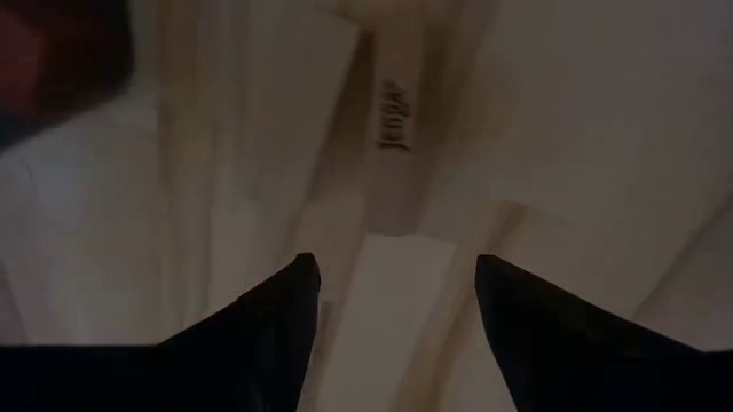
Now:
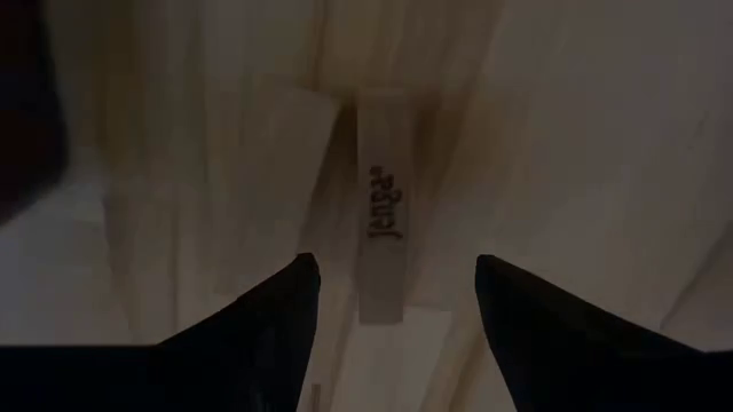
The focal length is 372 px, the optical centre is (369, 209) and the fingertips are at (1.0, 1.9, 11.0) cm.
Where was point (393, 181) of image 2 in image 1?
[404, 95]
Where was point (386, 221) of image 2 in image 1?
[396, 134]
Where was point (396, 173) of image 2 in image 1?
[407, 88]
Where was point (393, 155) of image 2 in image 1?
[403, 69]
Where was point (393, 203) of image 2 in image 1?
[403, 116]
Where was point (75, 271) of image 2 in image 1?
[129, 171]
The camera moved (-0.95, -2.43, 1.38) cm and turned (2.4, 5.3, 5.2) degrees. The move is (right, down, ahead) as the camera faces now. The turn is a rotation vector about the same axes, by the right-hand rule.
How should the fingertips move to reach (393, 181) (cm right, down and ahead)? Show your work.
In image 1: (404, 95)
Lens distortion: small
With the camera's turn undone = (404, 95) rotated by (-2.4, -5.3, -5.2) degrees = (360, 111)
Parallax in y = 111 - 181 = -70 px
Pixels from centre = 111 - 209 = -98 px
Depth = (focal length * move down - pixels from centre * move ahead) / parallax = (372 * (-2.43) - (-98) * 1.38) / (-70) = (-903.96 - (-135.24)) / (-70) = -768.72 / (-70) = 11.0 cm
Right of the camera = (x - centre x) * depth / focal length = (393 - 369) * 11.0 / 372 = 0.7 cm
Down from the camera = (y - centre y) * depth / focal length = (181 - 209) * 11.0 / 372 = -0.8 cm
From the fingertips = (right, down, depth) - fingertips = (0.7, -0.8, 11.0) - (1.0, 1.9, 11.0) = (-0.3, -2.7, 0.0) cm
Between the fingers? no
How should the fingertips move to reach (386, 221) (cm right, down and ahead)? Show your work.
In image 1: (396, 134)
Lens distortion: small
With the camera's turn undone = (396, 134) rotated by (-2.4, -5.3, -5.2) degrees = (355, 150)
Parallax in y = 150 - 221 = -71 px
Pixels from centre = 150 - 209 = -59 px
Depth = (focal length * move down - pixels from centre * move ahead) / parallax = (372 * (-2.43) - (-59) * 1.38) / (-71) = (-903.96 - (-81.42)) / (-71) = -822.54 / (-71) = 11.6 cm
Right of the camera = (x - centre x) * depth / focal length = (386 - 369) * 11.6 / 372 = 0.5 cm
Down from the camera = (y - centre y) * depth / focal length = (221 - 209) * 11.6 / 372 = 0.4 cm
From the fingertips = (right, down, depth) - fingertips = (0.5, 0.4, 11.6) - (1.0, 1.9, 11.0) = (-0.5, -1.5, 0.6) cm
Between the fingers? maybe
